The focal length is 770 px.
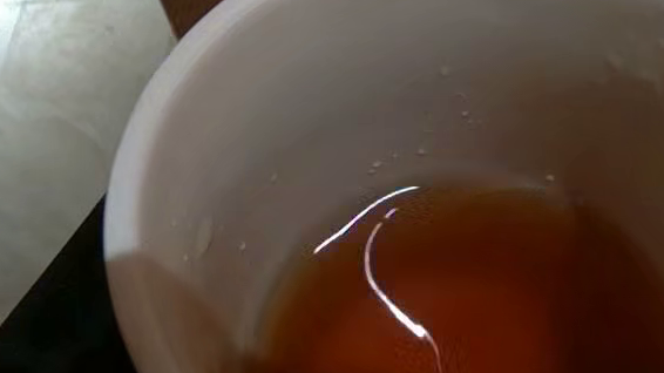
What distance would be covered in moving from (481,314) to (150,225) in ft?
0.173

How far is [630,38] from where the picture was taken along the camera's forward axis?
0.085 metres

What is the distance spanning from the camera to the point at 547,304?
103mm

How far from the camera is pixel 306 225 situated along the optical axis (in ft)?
0.343

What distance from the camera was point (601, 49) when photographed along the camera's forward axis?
0.088 m

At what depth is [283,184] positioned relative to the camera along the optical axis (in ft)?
0.319

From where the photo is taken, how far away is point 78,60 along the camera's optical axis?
1391 mm

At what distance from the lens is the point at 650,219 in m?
0.096

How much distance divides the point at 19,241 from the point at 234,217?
1.215m

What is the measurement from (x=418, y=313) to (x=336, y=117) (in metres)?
0.030

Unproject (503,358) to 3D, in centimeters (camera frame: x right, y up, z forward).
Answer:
(2.3, -2.3, 10.2)

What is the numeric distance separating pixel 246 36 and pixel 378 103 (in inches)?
0.93

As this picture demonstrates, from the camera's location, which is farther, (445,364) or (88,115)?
(88,115)

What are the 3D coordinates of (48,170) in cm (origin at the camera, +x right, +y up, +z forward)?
(-45.7, 2.7, 127.1)

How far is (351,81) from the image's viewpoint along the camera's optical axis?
95mm

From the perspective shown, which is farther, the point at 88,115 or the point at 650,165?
the point at 88,115

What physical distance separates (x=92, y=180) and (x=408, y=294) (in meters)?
1.212

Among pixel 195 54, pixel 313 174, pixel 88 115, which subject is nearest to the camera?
pixel 195 54

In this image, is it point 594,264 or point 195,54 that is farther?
point 594,264

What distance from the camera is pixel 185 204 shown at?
80 mm

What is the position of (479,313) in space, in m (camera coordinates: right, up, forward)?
(0.020, -0.018, 0.104)

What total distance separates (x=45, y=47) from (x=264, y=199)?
56.67 inches

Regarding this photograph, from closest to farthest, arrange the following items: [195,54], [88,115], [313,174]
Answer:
1. [195,54]
2. [313,174]
3. [88,115]
